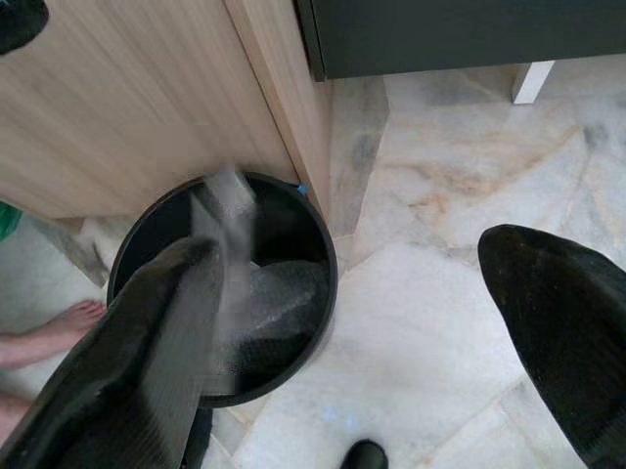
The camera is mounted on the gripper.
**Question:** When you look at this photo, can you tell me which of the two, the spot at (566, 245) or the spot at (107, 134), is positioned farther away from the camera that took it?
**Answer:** the spot at (107, 134)

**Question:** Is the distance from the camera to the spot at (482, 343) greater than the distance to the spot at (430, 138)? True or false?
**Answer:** false

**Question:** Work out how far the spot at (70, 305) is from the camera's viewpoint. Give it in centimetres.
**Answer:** 82.7 cm

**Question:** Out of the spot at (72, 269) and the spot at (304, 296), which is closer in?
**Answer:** the spot at (304, 296)

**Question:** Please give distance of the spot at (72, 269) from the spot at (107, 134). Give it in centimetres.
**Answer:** 47.0 cm

